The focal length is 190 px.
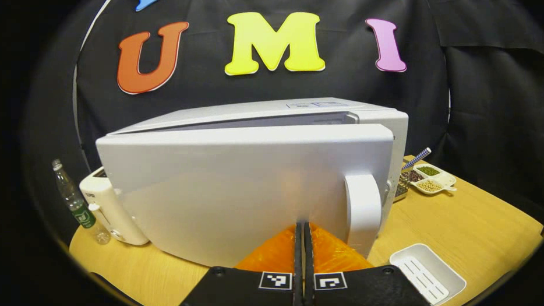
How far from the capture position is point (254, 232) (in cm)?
15.0

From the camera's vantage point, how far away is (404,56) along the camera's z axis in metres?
0.52

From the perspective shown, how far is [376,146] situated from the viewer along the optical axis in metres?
0.11

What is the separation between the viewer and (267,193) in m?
0.13

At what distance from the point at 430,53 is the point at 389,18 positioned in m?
0.27

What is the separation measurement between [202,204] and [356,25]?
80.9 cm

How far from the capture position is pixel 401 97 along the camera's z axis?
58.5cm

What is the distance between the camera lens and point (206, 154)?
0.12 meters

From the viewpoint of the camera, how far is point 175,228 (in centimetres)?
16.9

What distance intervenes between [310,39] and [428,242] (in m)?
0.73

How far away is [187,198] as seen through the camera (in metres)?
0.14

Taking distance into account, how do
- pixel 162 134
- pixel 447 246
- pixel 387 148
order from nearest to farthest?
pixel 387 148 → pixel 162 134 → pixel 447 246

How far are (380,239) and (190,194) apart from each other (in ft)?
0.98

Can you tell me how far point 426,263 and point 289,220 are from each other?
0.23m

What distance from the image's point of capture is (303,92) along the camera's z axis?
58.5cm

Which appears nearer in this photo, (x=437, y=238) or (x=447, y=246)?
(x=447, y=246)

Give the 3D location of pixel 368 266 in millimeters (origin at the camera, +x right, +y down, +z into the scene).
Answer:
(46, 70, 72)

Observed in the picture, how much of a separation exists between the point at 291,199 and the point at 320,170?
0.107 ft

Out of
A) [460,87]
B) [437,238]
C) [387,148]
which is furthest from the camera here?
[460,87]

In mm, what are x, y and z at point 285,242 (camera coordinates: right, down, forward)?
(6, 69, 112)

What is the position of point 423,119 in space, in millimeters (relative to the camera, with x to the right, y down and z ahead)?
(654, -161, 606)

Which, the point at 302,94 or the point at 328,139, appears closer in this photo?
the point at 328,139

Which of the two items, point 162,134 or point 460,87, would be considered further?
point 460,87
